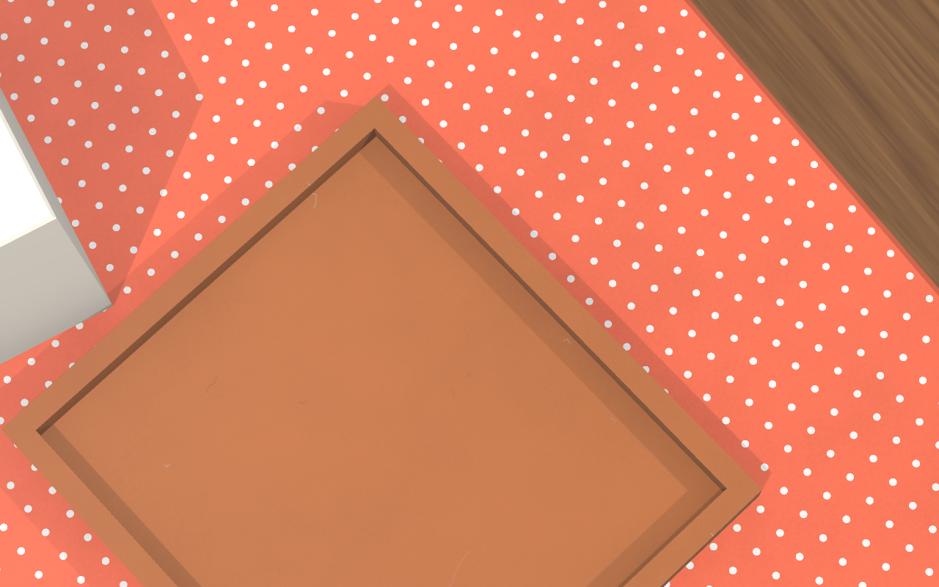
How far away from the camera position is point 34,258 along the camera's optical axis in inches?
24.76

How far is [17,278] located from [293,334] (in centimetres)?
8.5

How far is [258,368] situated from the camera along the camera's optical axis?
68.7cm

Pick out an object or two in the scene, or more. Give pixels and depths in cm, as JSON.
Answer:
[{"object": "tray", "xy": [376, 404], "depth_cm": 68.4}]

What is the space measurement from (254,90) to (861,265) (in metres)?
0.174

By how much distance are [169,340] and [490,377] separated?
8.7cm

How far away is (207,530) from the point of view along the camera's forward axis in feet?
2.221

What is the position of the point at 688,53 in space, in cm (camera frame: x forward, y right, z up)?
(71.0, 6.1, 6.7)

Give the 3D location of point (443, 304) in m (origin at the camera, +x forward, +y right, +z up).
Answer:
(0.691, -0.007, -0.003)

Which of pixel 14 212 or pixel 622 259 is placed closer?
pixel 14 212

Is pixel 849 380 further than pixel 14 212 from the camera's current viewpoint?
Yes

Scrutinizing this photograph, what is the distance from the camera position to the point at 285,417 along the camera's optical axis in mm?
684

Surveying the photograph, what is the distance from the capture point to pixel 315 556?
0.675 metres

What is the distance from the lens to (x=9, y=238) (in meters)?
0.610

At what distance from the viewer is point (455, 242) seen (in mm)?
695

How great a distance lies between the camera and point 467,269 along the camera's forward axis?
27.29 inches

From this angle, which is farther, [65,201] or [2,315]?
[65,201]

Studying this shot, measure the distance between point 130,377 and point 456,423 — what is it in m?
0.089
